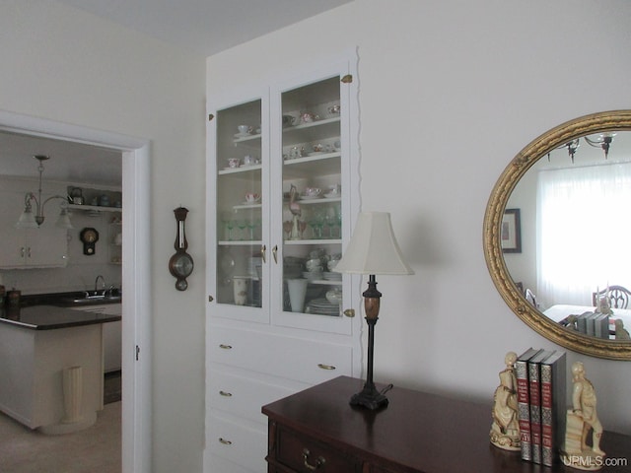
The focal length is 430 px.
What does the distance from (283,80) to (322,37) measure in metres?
0.29

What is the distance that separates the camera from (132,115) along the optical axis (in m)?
2.28

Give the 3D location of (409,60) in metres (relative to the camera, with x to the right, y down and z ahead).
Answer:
(0.40, -0.75, 1.83)

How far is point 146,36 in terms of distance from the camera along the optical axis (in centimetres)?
234

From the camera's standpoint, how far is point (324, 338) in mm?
2033

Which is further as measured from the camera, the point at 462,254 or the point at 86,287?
the point at 86,287

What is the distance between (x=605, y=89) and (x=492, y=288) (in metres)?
0.76

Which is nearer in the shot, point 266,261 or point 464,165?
point 464,165

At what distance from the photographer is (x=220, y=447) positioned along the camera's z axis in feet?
8.09

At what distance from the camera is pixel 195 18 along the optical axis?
7.09ft

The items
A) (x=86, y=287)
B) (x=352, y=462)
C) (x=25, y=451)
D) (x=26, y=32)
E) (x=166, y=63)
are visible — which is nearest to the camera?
(x=352, y=462)

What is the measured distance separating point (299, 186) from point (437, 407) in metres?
1.22

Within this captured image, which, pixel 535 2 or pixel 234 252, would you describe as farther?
pixel 234 252

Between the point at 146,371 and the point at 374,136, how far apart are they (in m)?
1.70

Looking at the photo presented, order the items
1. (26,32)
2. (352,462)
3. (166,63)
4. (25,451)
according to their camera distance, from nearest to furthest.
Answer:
(352,462) → (26,32) → (166,63) → (25,451)

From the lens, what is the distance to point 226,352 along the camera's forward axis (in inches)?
97.0

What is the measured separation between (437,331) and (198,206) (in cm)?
159

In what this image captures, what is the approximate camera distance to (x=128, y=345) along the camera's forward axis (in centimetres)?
233

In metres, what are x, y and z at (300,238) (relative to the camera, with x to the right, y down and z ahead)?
(-0.08, 0.01, 2.17)

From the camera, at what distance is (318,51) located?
213 centimetres

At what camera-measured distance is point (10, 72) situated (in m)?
1.85

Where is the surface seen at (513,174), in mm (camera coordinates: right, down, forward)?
(710, -221, 1535)

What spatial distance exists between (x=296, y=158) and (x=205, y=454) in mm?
1827
